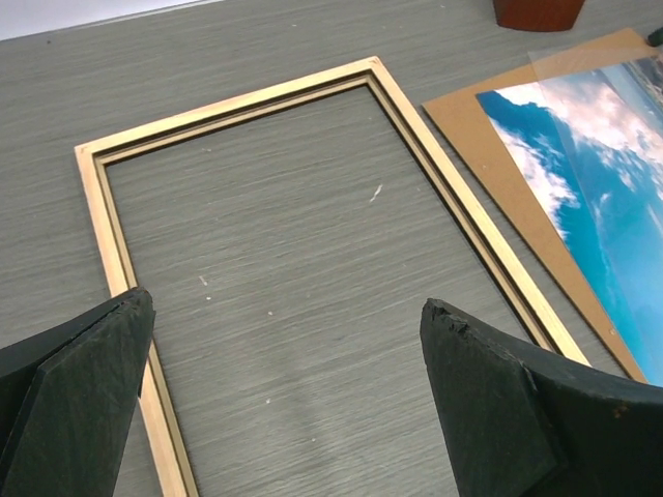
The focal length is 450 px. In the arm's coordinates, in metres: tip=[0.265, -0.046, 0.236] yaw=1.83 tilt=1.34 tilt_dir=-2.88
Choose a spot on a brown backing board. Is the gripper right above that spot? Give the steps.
Brown backing board: at (456, 113)
Going straight down, the gripper lands at: (290, 403)
Error right in the picture ≈ 0.178 m
Error up in the picture ≈ 0.297 m
Picture right, in the arm's axes = (cos(yaw), sin(yaw)) = (cos(1.83), sin(1.83)) = (-0.256, 0.967)
Picture up, in the arm's axes = (-sin(yaw), cos(yaw)) = (-0.967, -0.256)
Move = error right × picture right + error up × picture up = 0.178 × (-0.256, 0.967) + 0.297 × (-0.967, -0.256) = (-0.333, 0.096) m
Goal = tip + move = (0.265, -0.046) + (-0.333, 0.096) = (-0.068, 0.050) m
Distance to move = √((-0.333)² + 0.096²) = 0.347 m
Lined up (within 0.02 m)? 0.347 ≥ 0.02, so no
